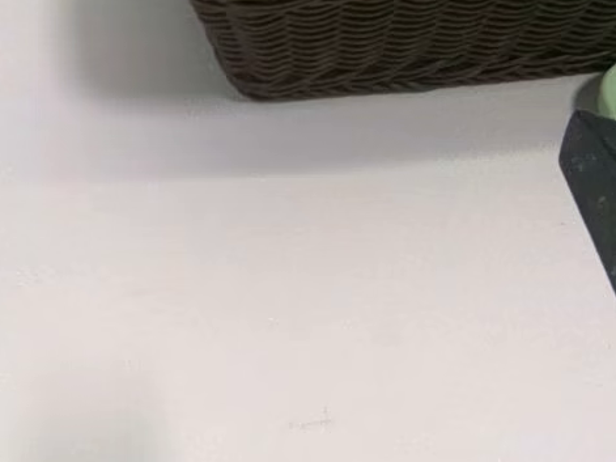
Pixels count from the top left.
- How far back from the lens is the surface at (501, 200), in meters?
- 0.384 m
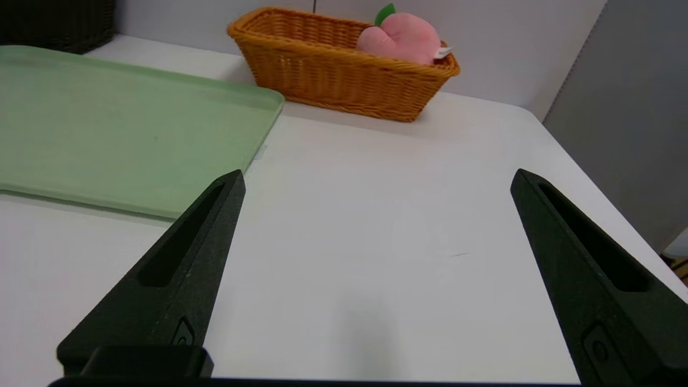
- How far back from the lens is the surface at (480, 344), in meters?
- 0.222 m
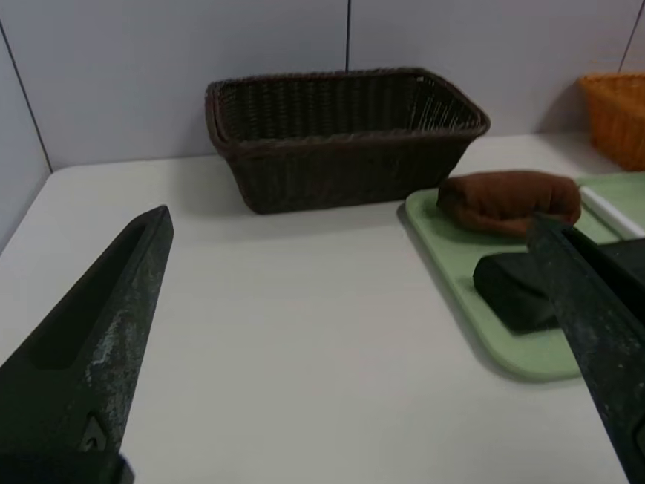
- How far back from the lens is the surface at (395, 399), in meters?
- 0.342 m
